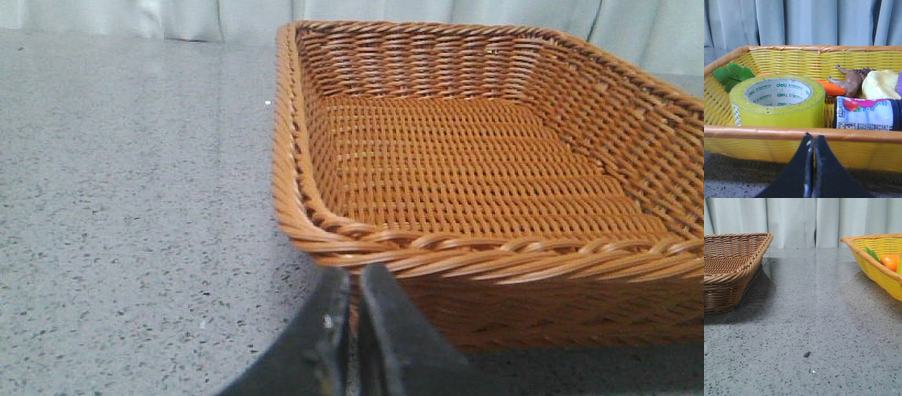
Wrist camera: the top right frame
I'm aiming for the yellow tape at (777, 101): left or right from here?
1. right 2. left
2. left
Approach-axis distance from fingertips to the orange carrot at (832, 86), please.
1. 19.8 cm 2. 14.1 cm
1. 19.8 cm
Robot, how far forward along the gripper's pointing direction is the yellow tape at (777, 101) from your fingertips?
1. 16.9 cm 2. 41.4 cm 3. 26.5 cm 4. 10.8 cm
1. 16.9 cm
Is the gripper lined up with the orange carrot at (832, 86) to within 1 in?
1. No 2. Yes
1. No
